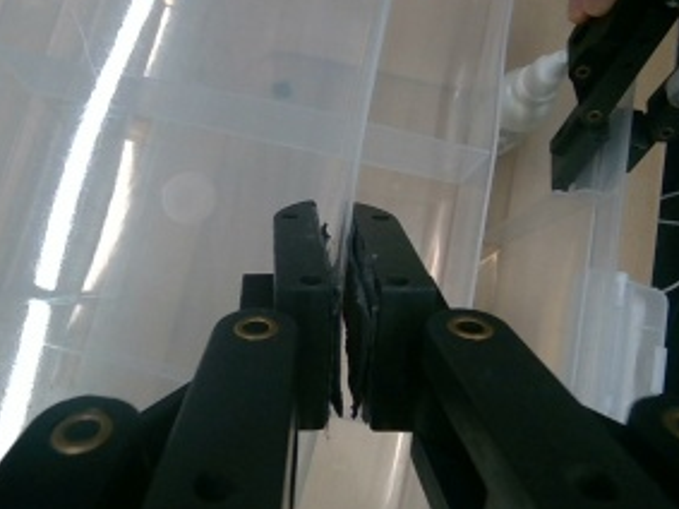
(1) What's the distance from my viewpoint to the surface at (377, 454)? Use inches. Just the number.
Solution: 11.2
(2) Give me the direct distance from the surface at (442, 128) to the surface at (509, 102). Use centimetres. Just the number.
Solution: 5.6
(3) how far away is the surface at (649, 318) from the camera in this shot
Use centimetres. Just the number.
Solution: 24.1
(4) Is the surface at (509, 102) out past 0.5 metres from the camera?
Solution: no
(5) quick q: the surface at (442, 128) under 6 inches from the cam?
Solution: no
